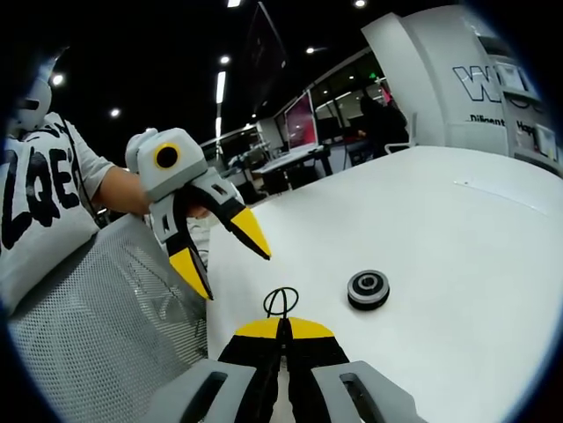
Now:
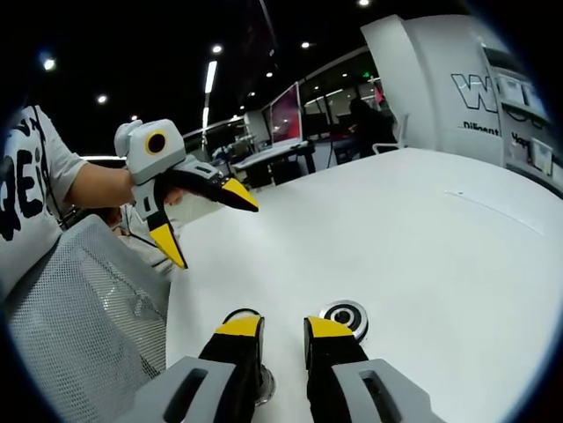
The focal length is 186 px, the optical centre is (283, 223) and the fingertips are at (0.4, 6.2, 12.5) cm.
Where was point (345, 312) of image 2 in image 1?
[370, 278]
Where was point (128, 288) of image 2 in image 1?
[162, 286]
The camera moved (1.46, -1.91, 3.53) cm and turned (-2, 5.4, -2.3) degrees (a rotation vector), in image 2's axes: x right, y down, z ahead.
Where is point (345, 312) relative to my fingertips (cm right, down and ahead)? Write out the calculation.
Match in image 1: (370, 278)
Lens distortion: large, but it mostly cancels out here
With the camera's turn undone = (370, 278) rotated by (2, -5.4, 2.3) degrees = (347, 272)
Parallax in y = 272 − 312 = -40 px
Pixels from centre = 272 − 223 = 49 px
Depth = (focal length × move down − pixels from centre × move ahead) ÷ parallax = (186 × (-1.91) − 49 × 3.53) ÷ (-40) = (-355.26 − 172.97) ÷ (-40) = -528.23 ÷ (-40) = 13.2 cm
Right of the camera ≈ 5.0 cm
Down from the camera ≈ 7.1 cm
Offset = (right, down, depth) − fingertips = (5.0, 7.1, 13.2) − (0.4, 6.2, 12.5) = (4.6, 0.9, 0.7) cm
Between the fingers? maybe
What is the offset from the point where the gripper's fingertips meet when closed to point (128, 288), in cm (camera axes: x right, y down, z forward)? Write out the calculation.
Match in image 1: (162, 286)
Lens distortion: too large to triangulate
Estimated depth ≈ 18.2 cm
Right of the camera ≈ -21.6 cm
Down from the camera ≈ 9.1 cm
Offset = (right, down, depth) − fingertips = (-21.6, 9.1, 18.2) − (0.4, 6.2, 12.5) = (-22.0, 2.9, 5.7) cm
Between the fingers? no
